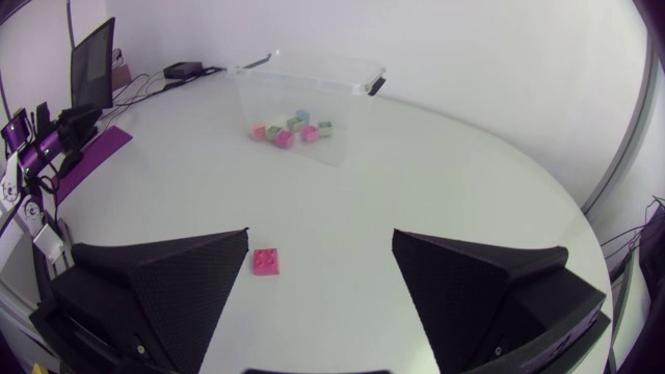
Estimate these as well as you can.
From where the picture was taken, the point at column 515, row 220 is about 35.5 cm away.
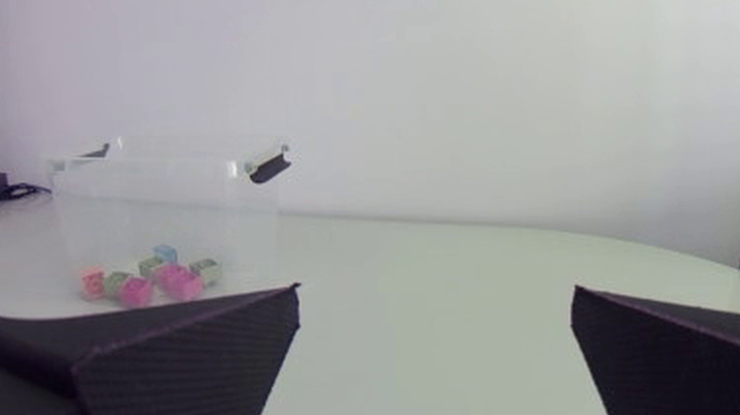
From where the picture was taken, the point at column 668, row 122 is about 70.1 cm away.
